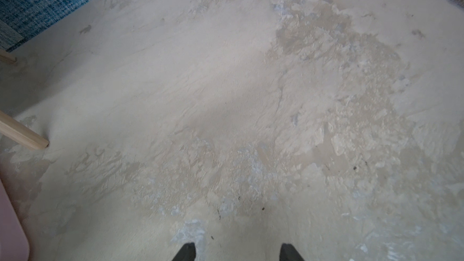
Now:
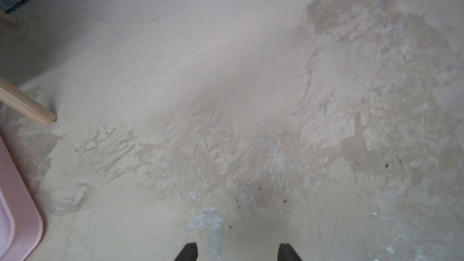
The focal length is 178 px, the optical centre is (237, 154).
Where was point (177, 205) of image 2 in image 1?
[162, 220]
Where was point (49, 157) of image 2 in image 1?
[39, 181]
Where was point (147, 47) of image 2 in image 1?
[135, 74]
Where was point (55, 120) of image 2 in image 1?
[47, 145]
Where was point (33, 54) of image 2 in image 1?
[30, 87]
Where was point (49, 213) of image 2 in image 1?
[37, 236]
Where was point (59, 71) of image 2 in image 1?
[54, 100]
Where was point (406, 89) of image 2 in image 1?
[366, 97]
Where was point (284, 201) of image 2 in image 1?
[263, 209]
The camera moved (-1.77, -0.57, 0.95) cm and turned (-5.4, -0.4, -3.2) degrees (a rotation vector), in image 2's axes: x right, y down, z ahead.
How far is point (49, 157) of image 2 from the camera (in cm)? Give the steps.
Match in image 1: (39, 181)
Lens distortion: small
Without the rotation = (39, 181) rotated by (5.4, 0.4, 3.2) degrees = (42, 153)
Disparity in x = 42 - 49 = -7 px, too small to triangulate
Depth by eye ~ 20.6 cm
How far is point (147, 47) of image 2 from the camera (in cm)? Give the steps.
Match in image 1: (135, 74)
Lens distortion: small, but non-square pixels can throw off triangulation
Depth by eye ~ 21.5 cm
